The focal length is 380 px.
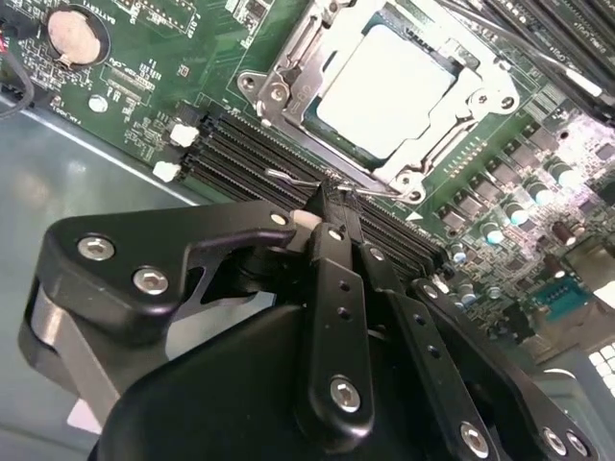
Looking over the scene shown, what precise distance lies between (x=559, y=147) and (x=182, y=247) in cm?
17.0

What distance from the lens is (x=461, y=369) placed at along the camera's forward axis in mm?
99

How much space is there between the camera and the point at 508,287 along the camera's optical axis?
0.720 feet

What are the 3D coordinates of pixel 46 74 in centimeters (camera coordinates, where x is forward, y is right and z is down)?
(16.3, -11.2, -6.7)

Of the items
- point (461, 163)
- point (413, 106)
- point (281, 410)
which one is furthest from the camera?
point (461, 163)

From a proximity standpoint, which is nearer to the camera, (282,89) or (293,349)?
(293,349)

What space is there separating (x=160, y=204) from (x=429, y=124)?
126 millimetres

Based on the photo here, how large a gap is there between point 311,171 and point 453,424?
134 mm

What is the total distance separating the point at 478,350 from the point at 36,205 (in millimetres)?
211

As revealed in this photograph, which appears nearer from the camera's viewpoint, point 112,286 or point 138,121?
point 112,286

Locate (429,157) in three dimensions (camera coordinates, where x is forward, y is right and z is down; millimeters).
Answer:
(170, 55, -32)

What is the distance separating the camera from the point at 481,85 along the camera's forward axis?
15.2 cm

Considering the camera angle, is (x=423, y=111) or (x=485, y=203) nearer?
(x=423, y=111)

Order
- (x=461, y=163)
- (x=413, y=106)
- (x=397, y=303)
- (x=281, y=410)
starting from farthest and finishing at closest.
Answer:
(x=461, y=163) → (x=413, y=106) → (x=397, y=303) → (x=281, y=410)

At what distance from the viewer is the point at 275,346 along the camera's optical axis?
0.075 m

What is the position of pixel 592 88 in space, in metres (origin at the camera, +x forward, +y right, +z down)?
(0.151, 0.115, -0.056)

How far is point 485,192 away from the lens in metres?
0.176

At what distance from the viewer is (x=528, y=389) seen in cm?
8.9

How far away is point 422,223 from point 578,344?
0.106 m

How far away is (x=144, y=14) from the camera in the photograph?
5.83 inches

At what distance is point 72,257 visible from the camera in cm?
6.6

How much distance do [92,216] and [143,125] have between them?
0.367 feet

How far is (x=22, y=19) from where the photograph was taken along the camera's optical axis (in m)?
0.149
